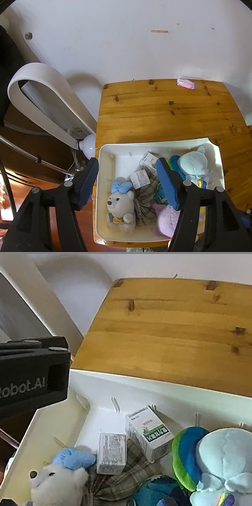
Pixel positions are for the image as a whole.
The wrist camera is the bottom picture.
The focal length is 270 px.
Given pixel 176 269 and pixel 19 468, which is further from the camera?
pixel 176 269

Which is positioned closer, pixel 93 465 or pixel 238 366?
pixel 93 465

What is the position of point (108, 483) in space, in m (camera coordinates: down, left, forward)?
(0.127, 0.020, 0.313)

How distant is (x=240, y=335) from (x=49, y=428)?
1.127 feet

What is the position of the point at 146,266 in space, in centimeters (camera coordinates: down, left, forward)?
(-25.5, -5.2, 56.7)

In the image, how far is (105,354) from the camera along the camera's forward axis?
0.475 m

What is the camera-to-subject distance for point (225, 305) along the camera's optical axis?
1.579 feet

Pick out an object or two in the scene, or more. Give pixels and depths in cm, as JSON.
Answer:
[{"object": "grey box", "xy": [111, 453], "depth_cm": 29.6}, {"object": "white bear", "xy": [49, 501], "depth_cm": 27.1}]

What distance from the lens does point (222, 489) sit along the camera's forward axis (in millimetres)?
244

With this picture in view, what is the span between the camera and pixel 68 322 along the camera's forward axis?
0.548 metres

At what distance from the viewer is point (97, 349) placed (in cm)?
48.7

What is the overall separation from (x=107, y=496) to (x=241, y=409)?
0.189m

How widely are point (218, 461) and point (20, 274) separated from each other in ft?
1.360

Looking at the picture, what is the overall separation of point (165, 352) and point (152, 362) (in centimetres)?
2.9

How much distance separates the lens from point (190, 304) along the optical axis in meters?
0.503

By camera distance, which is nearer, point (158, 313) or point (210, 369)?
point (210, 369)

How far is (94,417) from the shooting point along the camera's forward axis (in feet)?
1.271

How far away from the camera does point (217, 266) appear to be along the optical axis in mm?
505
